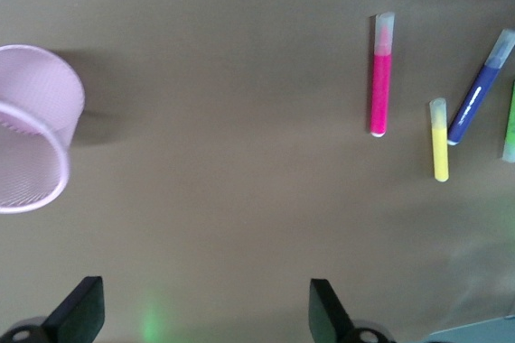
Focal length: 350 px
Input: Would you need to slide right to line up with the pink marker at (x=385, y=20)? Yes or no?
Output: yes
Input: Checking alignment with the blue marker at (x=465, y=116): does the arm go left or right?
Output: right
Input: Relative to the hand, does the pink cup fall on the left or right?
Output: left
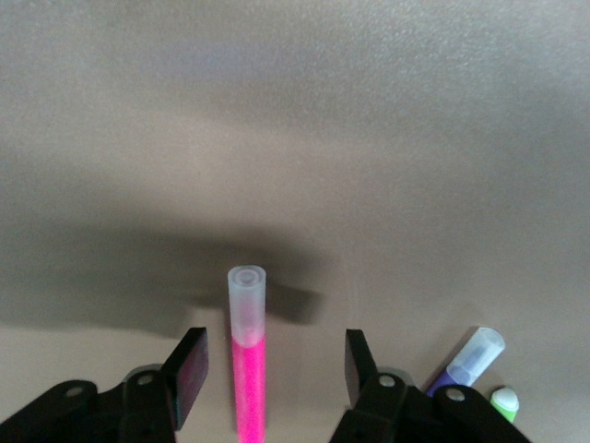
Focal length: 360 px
Input: Would you need to slide right to line up with the blue marker at (x=484, y=346)? Yes or no?
Output: yes
Input: Checking alignment with the pink marker at (x=246, y=281): does the arm go left or right?
Output: left
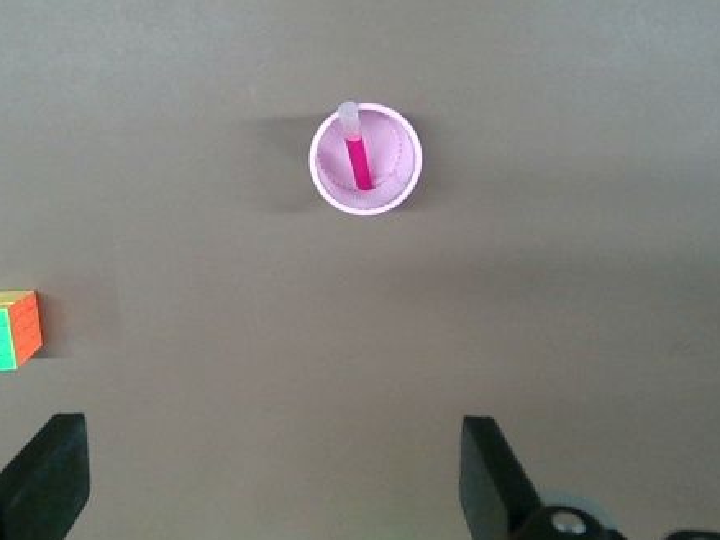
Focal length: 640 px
Input: Would you need to slide right to line up with the pink marker? Yes or no?
Output: yes
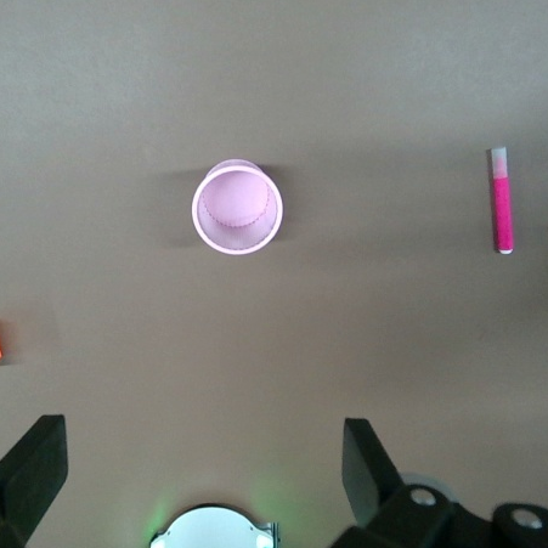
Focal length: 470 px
Input: Would you need to slide right to line up with the pink cup? Yes or no?
Output: yes
